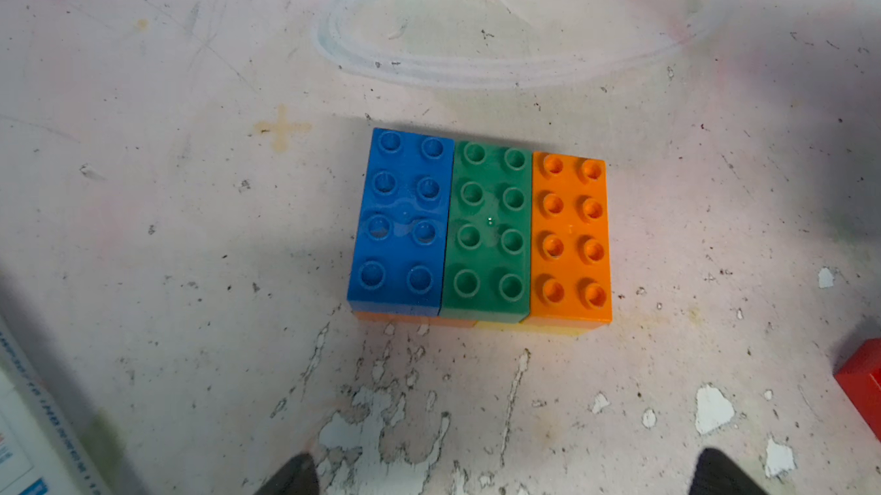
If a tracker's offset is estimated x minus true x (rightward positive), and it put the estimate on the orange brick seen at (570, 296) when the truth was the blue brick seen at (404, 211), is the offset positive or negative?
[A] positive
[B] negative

A

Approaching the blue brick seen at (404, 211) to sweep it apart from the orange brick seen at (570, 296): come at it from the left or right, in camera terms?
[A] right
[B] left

A

